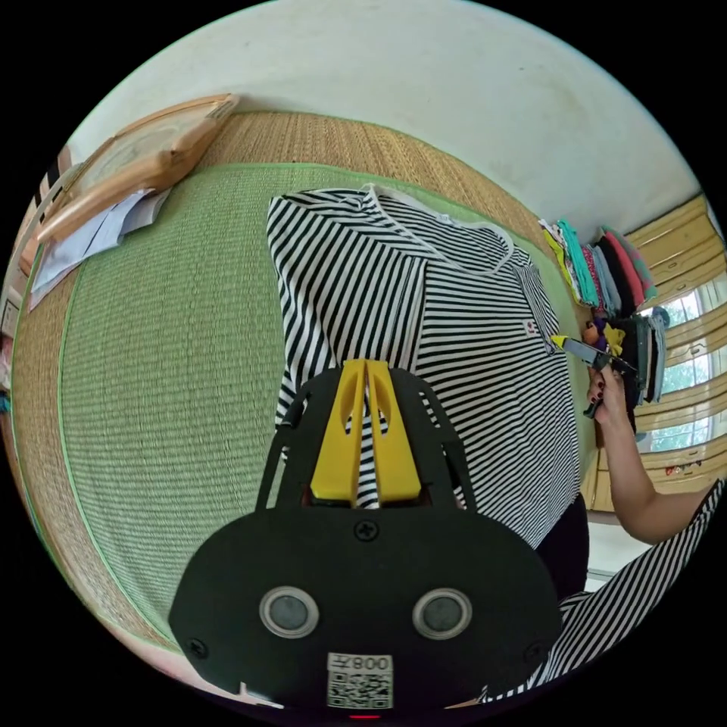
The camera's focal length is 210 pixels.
Comparing the surface at (483, 478) and the surface at (458, 263), the more distant object is the surface at (458, 263).
Checking the surface at (262, 222) against the surface at (439, 270), the one with less depth is the surface at (262, 222).
Comparing how far the surface at (419, 351) and the surface at (398, 506) are from the camera, the nearer is the surface at (398, 506).
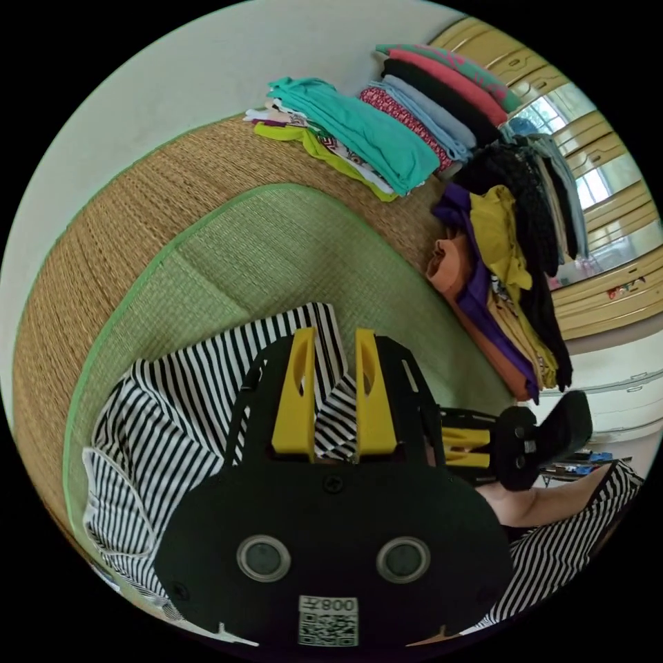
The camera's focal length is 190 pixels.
Comparing the surface at (207, 412) and the surface at (295, 244), the more distant object is the surface at (295, 244).
Checking the surface at (465, 260) against the surface at (434, 292), the one with less depth is the surface at (465, 260).
Comparing how far the surface at (237, 286) and the surface at (270, 195) are from the camera, the nearer is the surface at (237, 286).
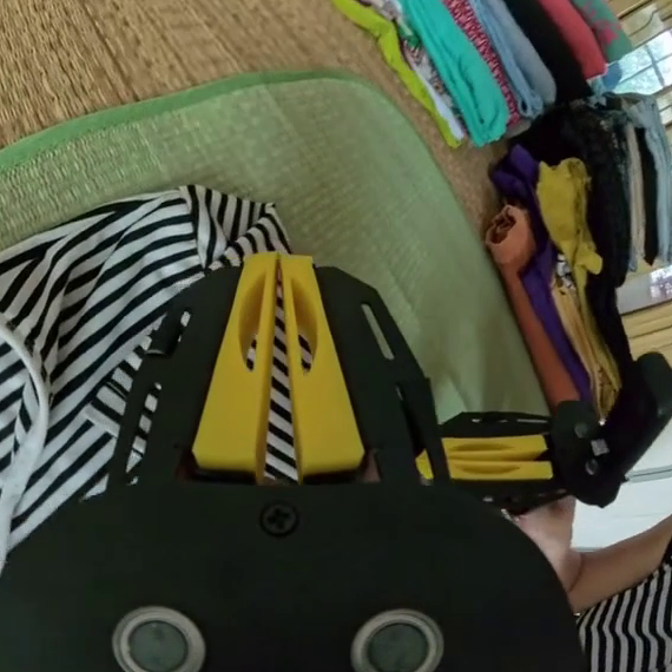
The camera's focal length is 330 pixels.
Comparing the surface at (33, 235) and the surface at (361, 410), the more distant object is the surface at (33, 235).
Checking the surface at (52, 478) against the surface at (308, 92), the one with less depth is the surface at (52, 478).
Comparing how far the surface at (153, 544) and the surface at (396, 74) are from the camera, the nearer is the surface at (153, 544).
